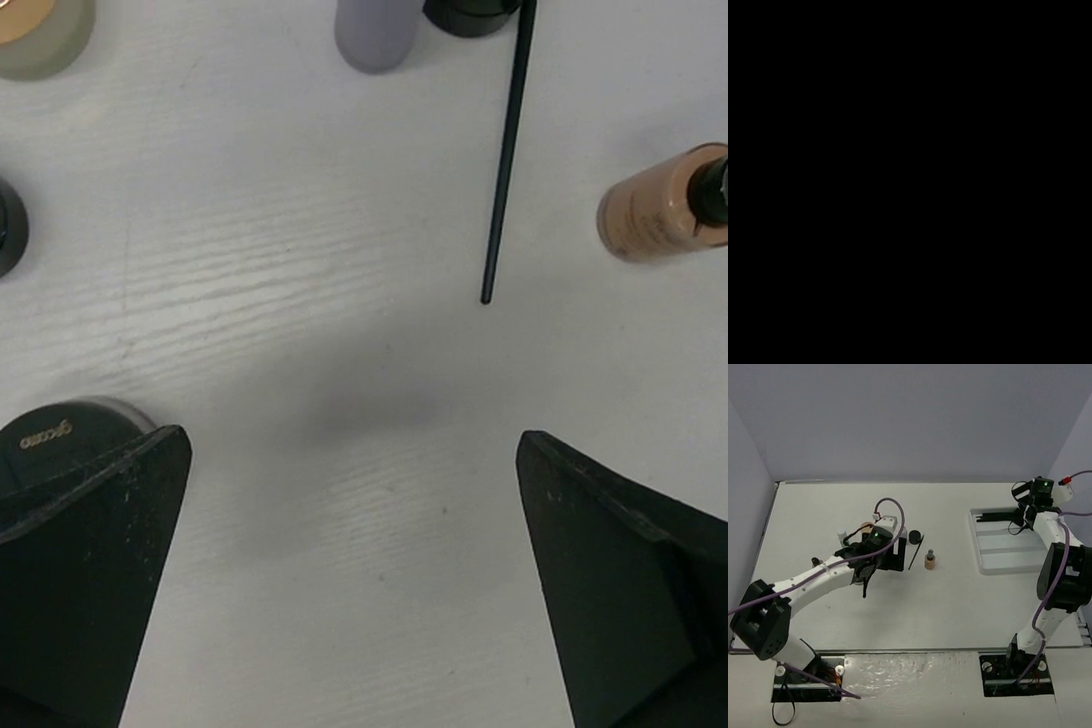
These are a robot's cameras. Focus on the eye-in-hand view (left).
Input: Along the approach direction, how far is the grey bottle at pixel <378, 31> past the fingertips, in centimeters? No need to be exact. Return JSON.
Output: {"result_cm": 14}
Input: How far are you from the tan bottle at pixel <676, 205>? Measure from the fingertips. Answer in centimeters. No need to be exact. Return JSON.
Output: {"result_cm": 14}
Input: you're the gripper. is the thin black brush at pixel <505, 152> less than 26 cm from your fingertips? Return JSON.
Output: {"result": true}
